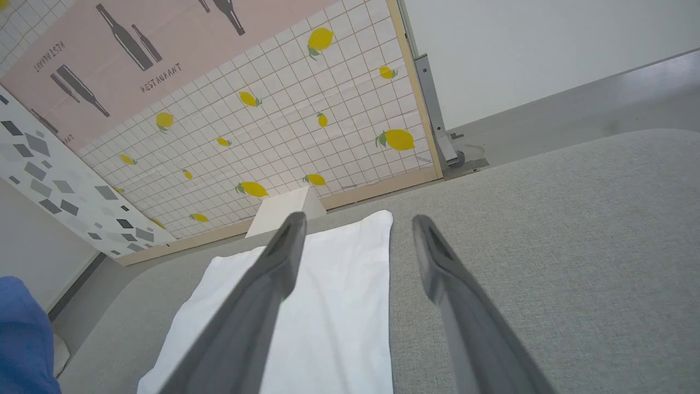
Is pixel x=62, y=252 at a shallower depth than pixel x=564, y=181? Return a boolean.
False

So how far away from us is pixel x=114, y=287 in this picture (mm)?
Roughly 1473 mm

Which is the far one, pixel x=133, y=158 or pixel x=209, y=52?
Pixel x=133, y=158

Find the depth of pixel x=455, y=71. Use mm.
Roughly 885 mm

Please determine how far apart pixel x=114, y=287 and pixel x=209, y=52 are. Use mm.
Roughly 1500 mm

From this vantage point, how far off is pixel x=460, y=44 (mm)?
Roughly 832 mm

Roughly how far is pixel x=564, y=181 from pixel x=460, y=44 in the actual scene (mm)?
Roughly 698 mm

